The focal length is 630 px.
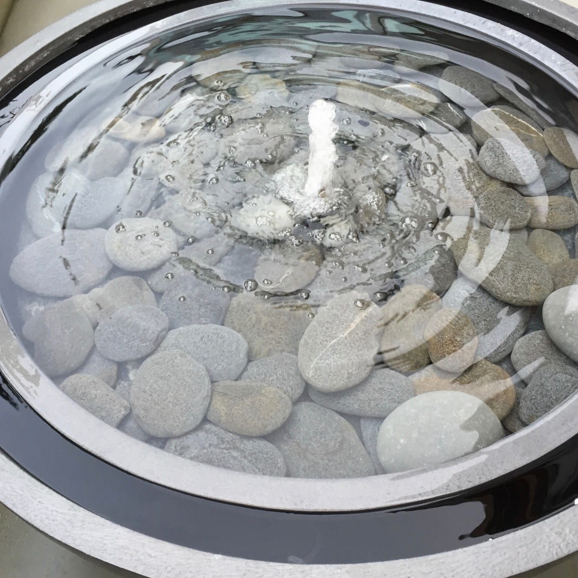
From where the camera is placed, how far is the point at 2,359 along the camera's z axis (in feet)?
3.48

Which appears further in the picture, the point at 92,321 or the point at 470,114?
the point at 470,114

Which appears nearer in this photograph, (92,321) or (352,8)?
(92,321)

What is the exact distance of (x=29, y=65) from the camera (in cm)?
149

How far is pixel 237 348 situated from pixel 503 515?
52cm

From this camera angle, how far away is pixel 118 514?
89 cm

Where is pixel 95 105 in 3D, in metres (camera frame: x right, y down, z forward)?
(-0.46, -0.43, 1.49)

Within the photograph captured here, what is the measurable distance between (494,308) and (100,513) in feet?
2.50

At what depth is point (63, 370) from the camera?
111cm

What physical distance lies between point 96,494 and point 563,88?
1.27 meters

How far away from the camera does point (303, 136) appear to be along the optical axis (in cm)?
149

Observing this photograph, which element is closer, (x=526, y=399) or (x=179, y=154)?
(x=526, y=399)

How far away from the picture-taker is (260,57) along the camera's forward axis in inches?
63.7

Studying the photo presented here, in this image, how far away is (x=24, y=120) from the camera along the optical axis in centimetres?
139

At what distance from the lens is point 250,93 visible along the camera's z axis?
1565mm

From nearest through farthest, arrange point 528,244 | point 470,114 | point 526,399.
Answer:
point 526,399 < point 528,244 < point 470,114

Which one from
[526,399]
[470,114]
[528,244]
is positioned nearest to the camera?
[526,399]

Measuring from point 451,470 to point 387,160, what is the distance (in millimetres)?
764

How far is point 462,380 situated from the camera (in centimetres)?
109

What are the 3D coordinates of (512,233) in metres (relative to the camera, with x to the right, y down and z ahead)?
(0.46, -0.11, 1.29)

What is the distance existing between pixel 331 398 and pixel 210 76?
91 cm

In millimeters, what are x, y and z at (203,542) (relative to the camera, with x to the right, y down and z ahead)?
(-115, 341, 862)

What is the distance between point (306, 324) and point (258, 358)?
110 mm
